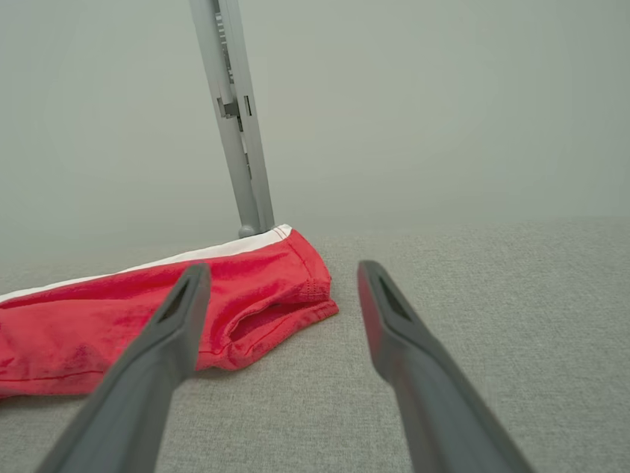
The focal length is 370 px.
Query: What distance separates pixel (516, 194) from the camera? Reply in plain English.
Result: The camera is 736 mm from pixel (516, 194).
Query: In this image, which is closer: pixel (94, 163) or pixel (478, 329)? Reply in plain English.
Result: Pixel (478, 329) is nearer.
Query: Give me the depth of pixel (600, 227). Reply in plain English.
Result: It's 419 mm away.
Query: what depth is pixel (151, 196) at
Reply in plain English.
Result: About 775 mm from the camera.
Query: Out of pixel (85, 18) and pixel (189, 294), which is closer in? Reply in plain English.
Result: Pixel (189, 294), it seems.
